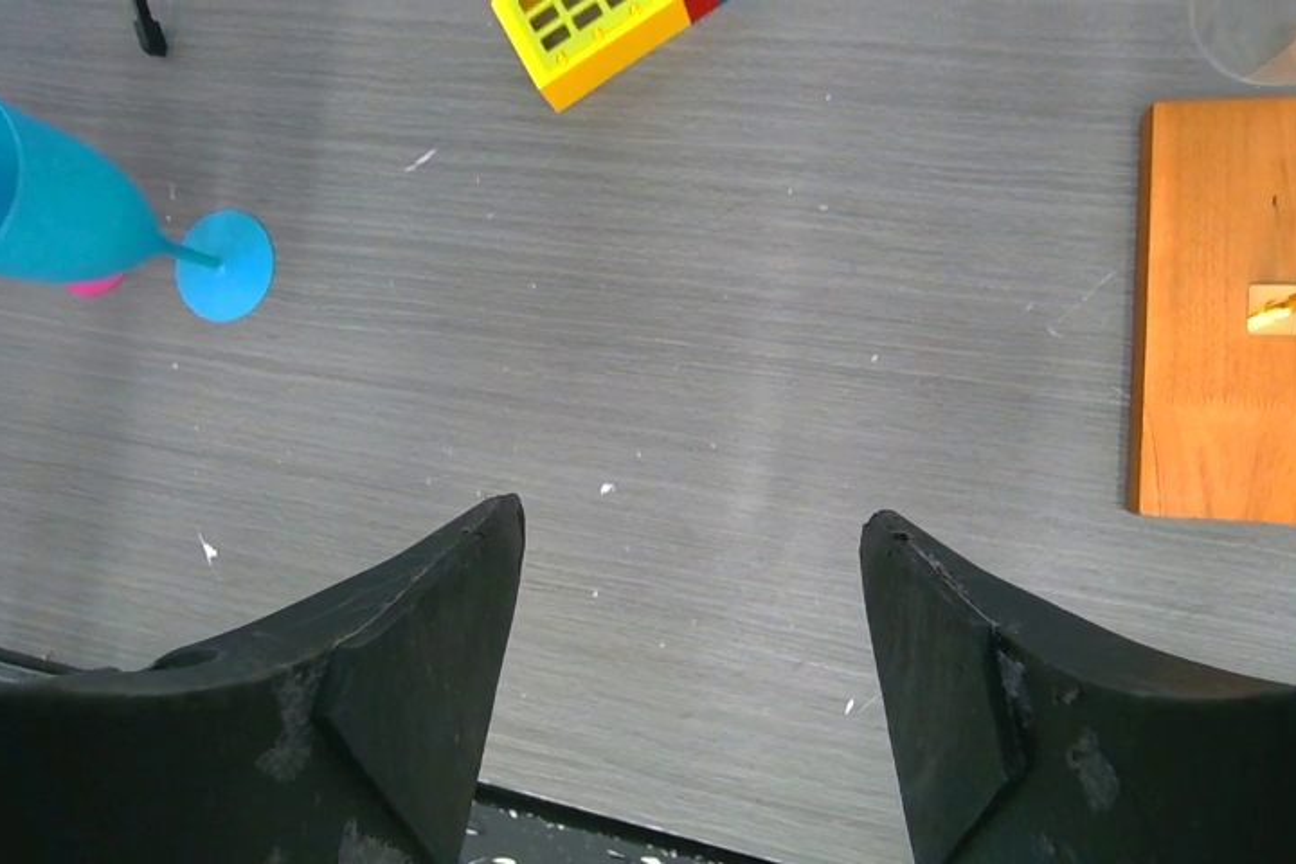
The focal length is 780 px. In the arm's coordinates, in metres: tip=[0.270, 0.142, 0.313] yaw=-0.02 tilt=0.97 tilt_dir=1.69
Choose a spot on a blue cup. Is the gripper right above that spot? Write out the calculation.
Blue cup: pixel (60, 225)
Where the gripper would land: (803, 505)
Error right in the picture ≈ -0.341 m
Error up in the picture ≈ 0.134 m
Picture right, in the arm's axes = (cos(yaw), sin(yaw)) = (cos(-0.02), sin(-0.02)) = (1.000, -0.020)
Picture up, in the arm's axes = (-sin(yaw), cos(yaw)) = (0.020, 1.000)
Move = error right · picture right + error up · picture up = -0.341 · (1.000, -0.020) + 0.134 · (0.020, 1.000) = (-0.338, 0.141) m
Target = tip + move = (0.270, 0.142) + (-0.338, 0.141) = (-0.068, 0.283) m
Distance to move = √((-0.338)² + 0.141²) = 0.366 m
Lined up (within 0.02 m)? 0.366 ≥ 0.02, so no
